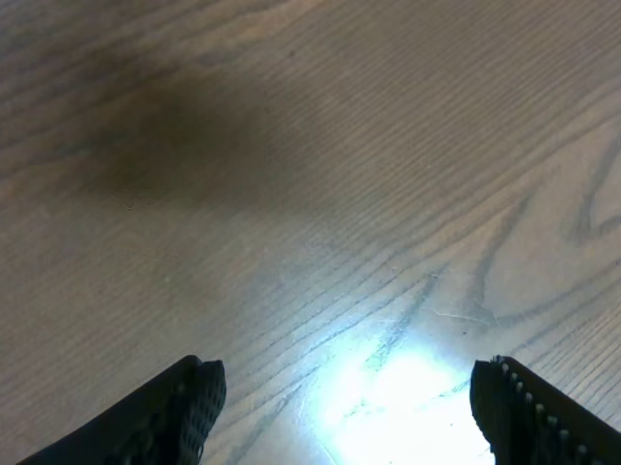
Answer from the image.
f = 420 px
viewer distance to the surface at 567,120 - 275 mm
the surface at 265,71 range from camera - 261 mm
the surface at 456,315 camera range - 264 mm
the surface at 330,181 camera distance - 262 mm
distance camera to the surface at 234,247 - 257 mm
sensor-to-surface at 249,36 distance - 262 mm
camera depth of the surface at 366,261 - 262 mm
